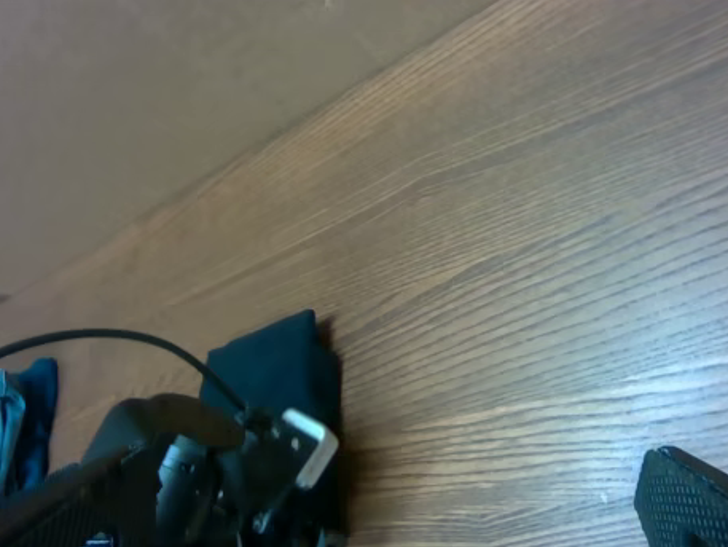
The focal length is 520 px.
The dark garment seen at (279,367) lies to the gripper's left.
The remaining forward travel before the fingers are even with the dark garment seen at (279,367) is 33 centimeters.
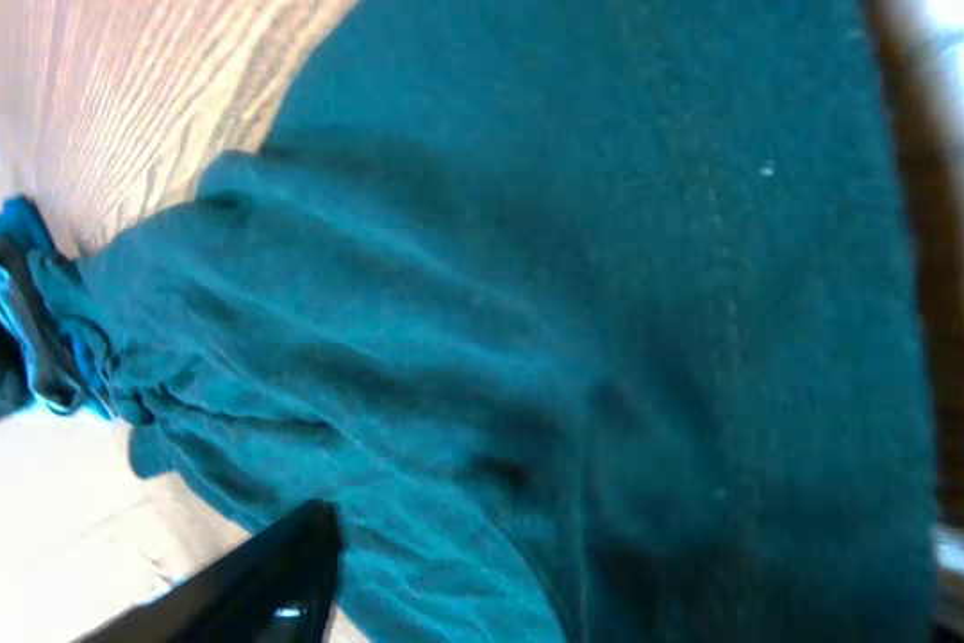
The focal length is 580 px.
The remaining forward travel before the fingers are even with the cloth seen at (511,318) is 3 centimeters.
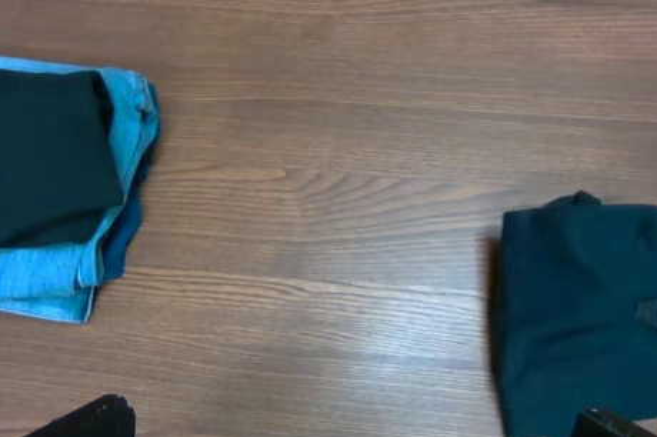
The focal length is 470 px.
The remaining forward travel before the fingers are even with the dark garment seen at (9,180) is 31 centimeters.
